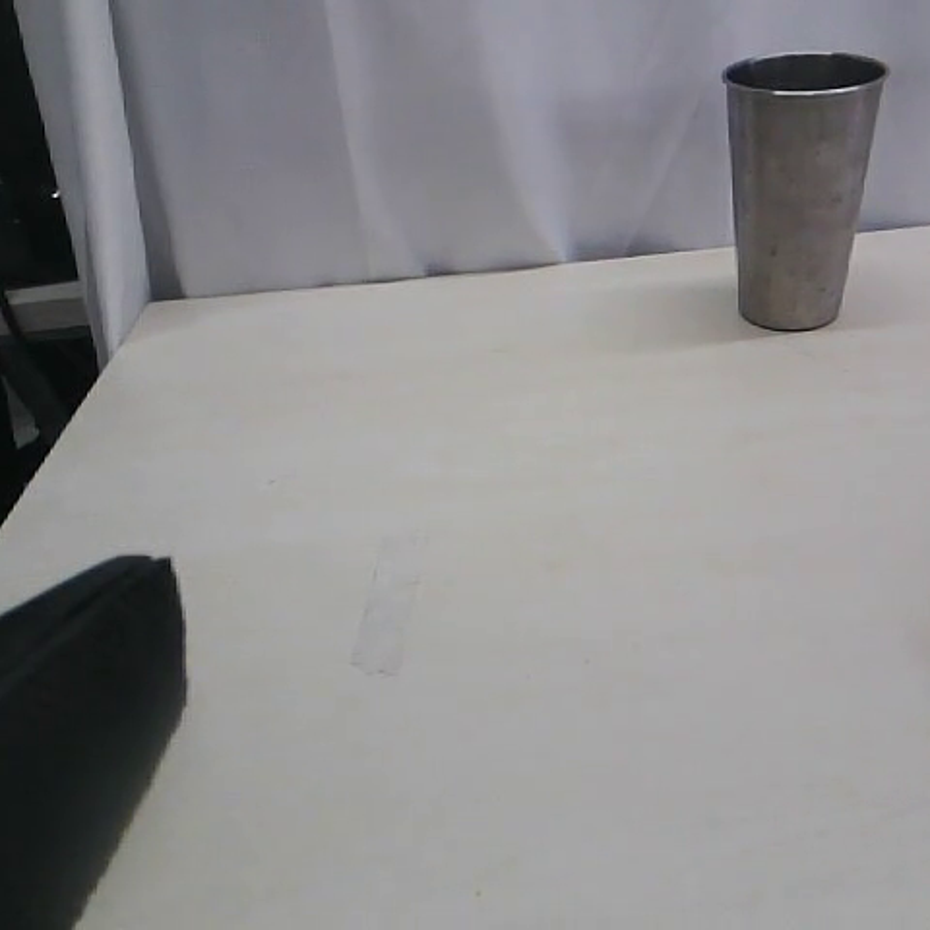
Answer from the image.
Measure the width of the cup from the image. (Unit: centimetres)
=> 7.1 centimeters
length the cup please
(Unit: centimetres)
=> 15.9 centimeters
